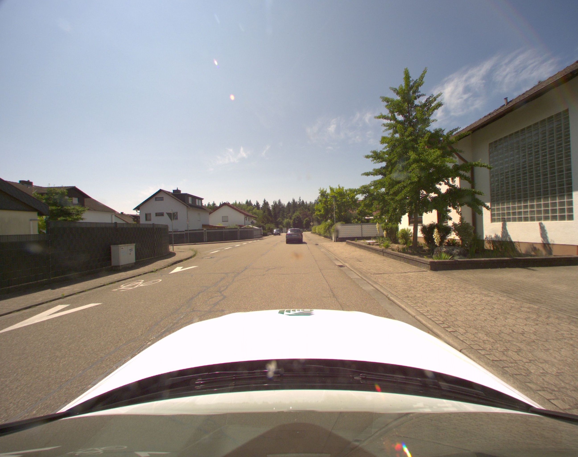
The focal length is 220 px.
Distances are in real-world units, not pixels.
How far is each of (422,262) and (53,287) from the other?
37.6 ft

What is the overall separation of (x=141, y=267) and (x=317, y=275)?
795cm

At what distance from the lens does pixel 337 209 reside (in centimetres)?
2522

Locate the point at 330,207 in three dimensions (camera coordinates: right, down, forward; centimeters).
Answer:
(449, -234, 2589)

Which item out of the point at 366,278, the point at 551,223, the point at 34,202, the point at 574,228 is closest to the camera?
the point at 366,278

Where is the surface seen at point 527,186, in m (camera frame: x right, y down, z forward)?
(10.04, -1.73, 9.28)

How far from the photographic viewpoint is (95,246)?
839 cm

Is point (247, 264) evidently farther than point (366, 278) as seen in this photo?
Yes

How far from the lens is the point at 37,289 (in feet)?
20.4

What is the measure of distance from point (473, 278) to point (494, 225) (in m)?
7.67

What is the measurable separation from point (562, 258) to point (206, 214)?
44774mm

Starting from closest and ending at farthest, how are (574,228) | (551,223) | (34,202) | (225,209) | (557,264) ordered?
(557,264), (574,228), (551,223), (34,202), (225,209)

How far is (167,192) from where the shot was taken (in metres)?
36.3

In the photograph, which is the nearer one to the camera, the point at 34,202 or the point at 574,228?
the point at 574,228

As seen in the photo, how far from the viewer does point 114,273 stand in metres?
8.43

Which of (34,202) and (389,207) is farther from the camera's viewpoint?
(34,202)

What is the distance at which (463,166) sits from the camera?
32.4 feet

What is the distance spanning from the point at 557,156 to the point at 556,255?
4227 millimetres

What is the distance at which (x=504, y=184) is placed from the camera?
10244 millimetres

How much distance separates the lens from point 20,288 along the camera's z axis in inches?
239

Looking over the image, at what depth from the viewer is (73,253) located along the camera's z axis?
767 centimetres

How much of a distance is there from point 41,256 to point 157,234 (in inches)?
224

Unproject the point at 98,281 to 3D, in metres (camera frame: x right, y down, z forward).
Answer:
(-6.43, 1.77, 7.13)
